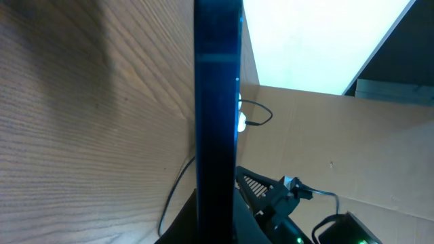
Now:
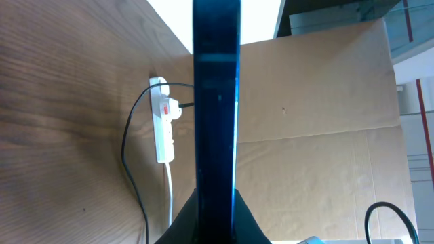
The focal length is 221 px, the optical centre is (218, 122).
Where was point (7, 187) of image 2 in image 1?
[142, 124]
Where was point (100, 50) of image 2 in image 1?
hidden
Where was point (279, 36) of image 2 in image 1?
[346, 94]
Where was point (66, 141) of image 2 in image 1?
[174, 111]
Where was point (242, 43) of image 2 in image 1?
[310, 90]
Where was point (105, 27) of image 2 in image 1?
hidden
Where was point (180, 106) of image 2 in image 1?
[245, 122]
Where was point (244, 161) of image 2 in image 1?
hidden
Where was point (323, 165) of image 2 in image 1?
hidden
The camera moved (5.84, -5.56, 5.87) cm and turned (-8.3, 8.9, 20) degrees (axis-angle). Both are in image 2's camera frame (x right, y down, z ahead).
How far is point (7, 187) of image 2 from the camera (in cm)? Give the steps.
Same point in image 1: (142, 124)
Lens distortion: small
Corrected for the turn = (142, 124) rotated by (8.3, -8.9, -20) degrees = (102, 126)
Shift in x = 102 - 7 = 95 px
Pixels from centre = 102 - 218 = -116 px
Depth = (focal length * move right - pixels from centre * move ahead) / shift = (221 * 5.84 - (-116) * 5.87) / 95 = (1290.64 - (-680.92)) / 95 = 1971.56 / 95 = 20.8 cm
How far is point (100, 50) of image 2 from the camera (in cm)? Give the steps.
Same point in image 1: hidden, so can't triangulate
Estimated depth ≈ 36.0 cm
